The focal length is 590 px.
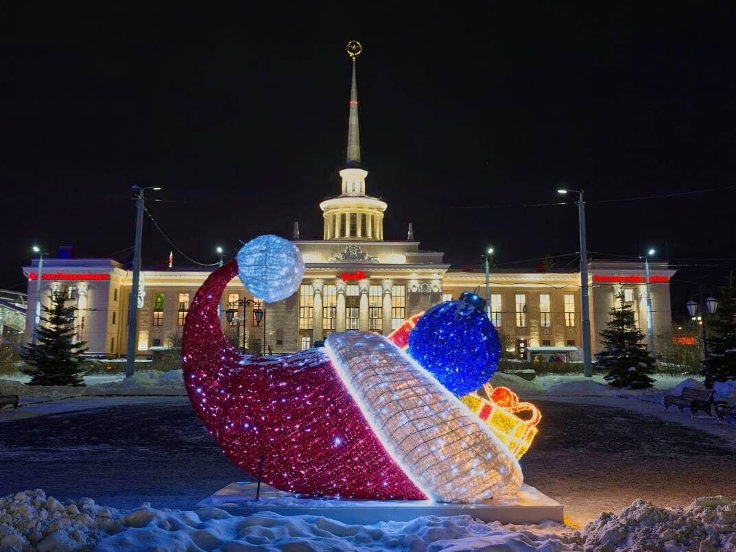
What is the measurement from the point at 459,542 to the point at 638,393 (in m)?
19.0

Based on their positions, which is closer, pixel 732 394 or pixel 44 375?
pixel 732 394

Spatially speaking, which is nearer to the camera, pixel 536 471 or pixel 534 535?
pixel 534 535

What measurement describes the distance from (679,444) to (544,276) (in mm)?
46924

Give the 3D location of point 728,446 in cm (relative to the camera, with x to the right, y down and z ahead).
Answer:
(600, 283, 995)

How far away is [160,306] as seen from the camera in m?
54.5

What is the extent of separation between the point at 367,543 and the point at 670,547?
6.02ft

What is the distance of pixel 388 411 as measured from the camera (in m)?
4.50

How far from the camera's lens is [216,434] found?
4.94 m

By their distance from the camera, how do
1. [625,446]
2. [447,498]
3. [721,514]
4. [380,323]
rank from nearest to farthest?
[721,514] < [447,498] < [625,446] < [380,323]

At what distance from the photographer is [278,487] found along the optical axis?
4955mm

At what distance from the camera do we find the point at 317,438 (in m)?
4.66

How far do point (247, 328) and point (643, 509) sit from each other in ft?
166

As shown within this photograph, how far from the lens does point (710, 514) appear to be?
384cm

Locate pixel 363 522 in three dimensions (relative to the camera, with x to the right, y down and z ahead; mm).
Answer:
(-32, 1872, 4480)

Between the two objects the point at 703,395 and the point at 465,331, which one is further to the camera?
the point at 703,395

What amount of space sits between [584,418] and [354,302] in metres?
38.9

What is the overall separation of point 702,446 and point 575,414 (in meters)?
5.03

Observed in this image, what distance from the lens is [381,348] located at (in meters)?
4.84

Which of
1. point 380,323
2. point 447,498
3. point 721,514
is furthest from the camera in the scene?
point 380,323

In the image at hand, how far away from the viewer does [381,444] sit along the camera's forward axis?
4.56m

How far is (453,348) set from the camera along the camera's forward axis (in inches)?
191

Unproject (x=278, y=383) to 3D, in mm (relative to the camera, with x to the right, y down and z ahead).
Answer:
(-723, 873, 4776)
